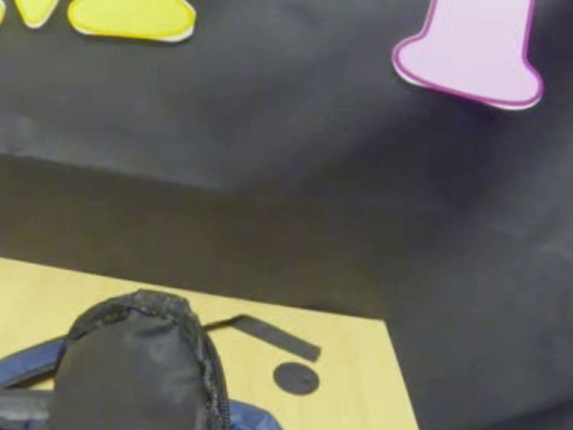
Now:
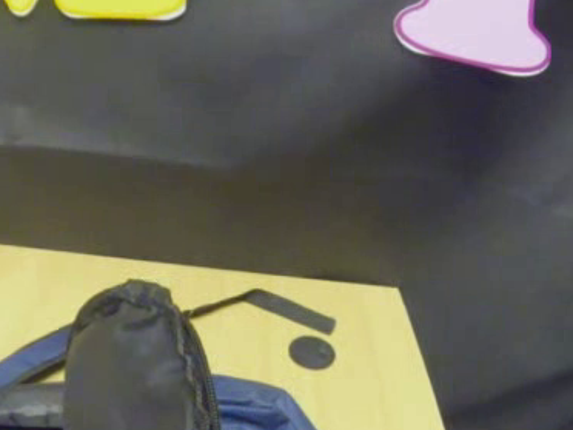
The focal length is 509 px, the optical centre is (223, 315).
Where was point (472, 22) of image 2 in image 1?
[467, 55]
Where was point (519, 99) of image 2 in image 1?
[511, 132]
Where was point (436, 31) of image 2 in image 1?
[433, 63]
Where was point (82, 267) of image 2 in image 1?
[70, 283]
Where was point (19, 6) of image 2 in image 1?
[32, 19]
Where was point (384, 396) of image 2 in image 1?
[366, 425]
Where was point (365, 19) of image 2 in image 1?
[365, 48]
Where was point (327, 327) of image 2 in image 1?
[312, 355]
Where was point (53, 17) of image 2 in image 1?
[65, 31]
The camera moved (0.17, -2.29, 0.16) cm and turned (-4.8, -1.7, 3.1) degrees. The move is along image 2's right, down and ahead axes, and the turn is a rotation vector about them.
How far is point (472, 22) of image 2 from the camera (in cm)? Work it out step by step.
Match in image 1: (467, 55)
Lens distortion: too large to triangulate
Depth ~ 39.9 cm
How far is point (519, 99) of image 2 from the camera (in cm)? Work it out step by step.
Match in image 1: (511, 132)
Lens distortion: too large to triangulate
Depth ~ 44.8 cm
